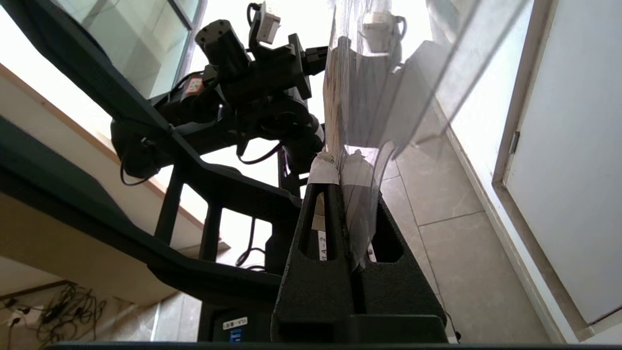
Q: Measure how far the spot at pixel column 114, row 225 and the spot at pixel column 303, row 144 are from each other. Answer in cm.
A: About 41.9 cm
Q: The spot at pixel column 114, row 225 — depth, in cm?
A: About 14.7 cm
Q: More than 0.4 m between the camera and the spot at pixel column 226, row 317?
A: Yes
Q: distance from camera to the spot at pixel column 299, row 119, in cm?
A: About 50.9 cm
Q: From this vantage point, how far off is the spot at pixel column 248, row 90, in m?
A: About 0.471 m
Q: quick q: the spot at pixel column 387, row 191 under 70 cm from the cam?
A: No
